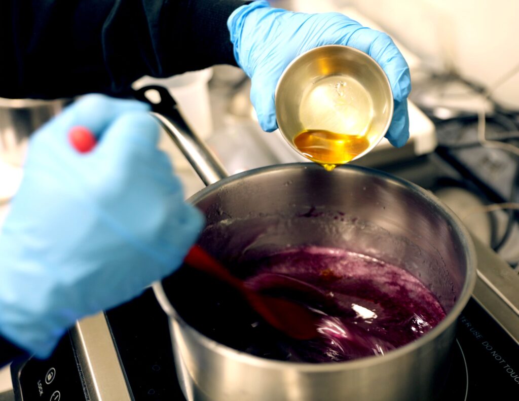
The depth gap between the saucepan rim located at (349, 363) and the farther small metal measuring cup located at (334, 98) is 145 millimetres.
Out of the red silicone spatula and the spot at (64, 187), closest to the camera is the spot at (64, 187).
Behind the spot at (266, 97), at a greater camera distance, sits the spot at (465, 193), by 126 millimetres.
